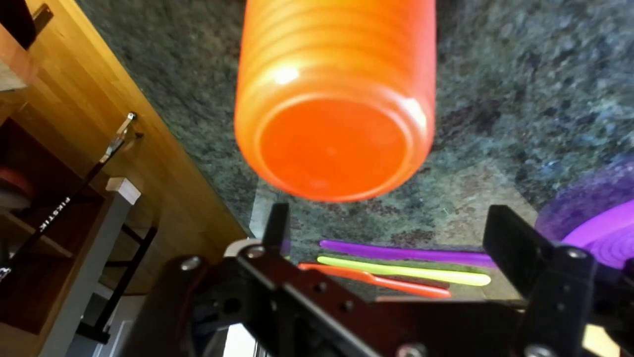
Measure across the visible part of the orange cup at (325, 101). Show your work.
True size ≈ 5.5 cm
Endpoints: (235, 101), (435, 101)
Apparent size = 435 - 235 = 200 px
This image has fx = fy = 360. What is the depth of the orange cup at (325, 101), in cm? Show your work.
Depth = focal length * true size / apparent size = 360 * 5.5 / 200 = 9.9 cm
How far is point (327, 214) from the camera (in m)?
0.29
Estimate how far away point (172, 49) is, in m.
0.18
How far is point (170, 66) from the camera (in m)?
0.18
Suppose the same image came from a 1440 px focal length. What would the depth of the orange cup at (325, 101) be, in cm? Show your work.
Depth = focal length * true size / apparent size = 1440 * 5.5 / 200 = 39.6 cm
